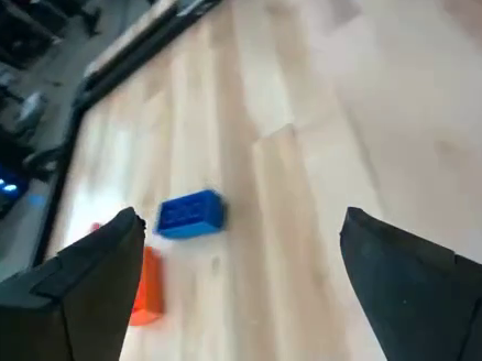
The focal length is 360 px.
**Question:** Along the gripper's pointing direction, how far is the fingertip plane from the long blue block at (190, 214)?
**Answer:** Roughly 18.4 centimetres.

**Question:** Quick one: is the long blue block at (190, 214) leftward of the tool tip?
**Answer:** Yes.

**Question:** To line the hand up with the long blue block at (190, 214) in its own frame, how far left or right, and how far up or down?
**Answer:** 2.6 centimetres to the left / 9.1 centimetres down.

